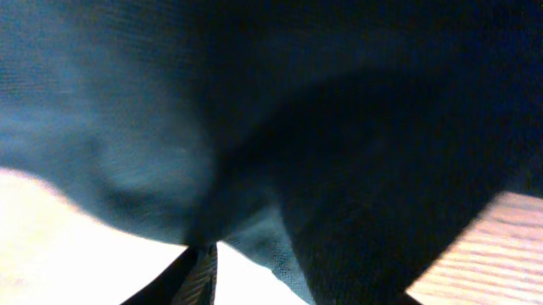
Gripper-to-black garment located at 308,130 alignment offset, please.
1.2 cm to the right / 4.1 cm up

